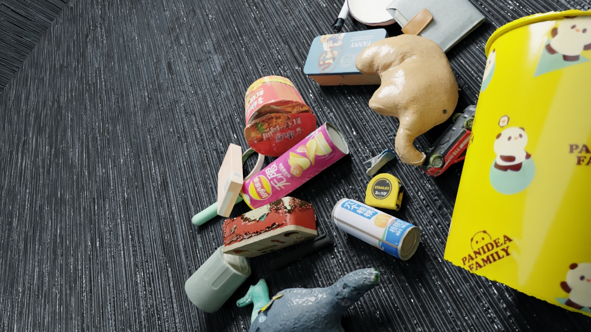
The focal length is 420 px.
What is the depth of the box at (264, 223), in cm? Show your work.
Endpoints: (223, 242), (315, 212)
True size ~ 17.4 cm
Apparent size = sqrt((315 - 223)**2 + (242 - 212)**2) = 97 px
Depth = focal length * true size / apparent size = 420 * 17.4 / 97 = 75.3 cm
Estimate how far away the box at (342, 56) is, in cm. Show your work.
Endpoints: (313, 38), (386, 37)
True size ~ 13.6 cm
Apparent size = sqrt((386 - 313)**2 + (38 - 37)**2) = 73 px
Depth = focal length * true size / apparent size = 420 * 13.6 / 73 = 78.2 cm
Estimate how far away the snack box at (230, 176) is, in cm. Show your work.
Endpoints: (231, 143), (228, 217)
True size ~ 15.1 cm
Apparent size = sqrt((231 - 228)**2 + (217 - 143)**2) = 74 px
Depth = focal length * true size / apparent size = 420 * 15.1 / 74 = 85.7 cm
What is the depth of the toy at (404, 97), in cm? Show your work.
Endpoints: (378, 40), (424, 161)
True size ~ 19.7 cm
Apparent size = sqrt((424 - 378)**2 + (161 - 40)**2) = 129 px
Depth = focal length * true size / apparent size = 420 * 19.7 / 129 = 64.1 cm
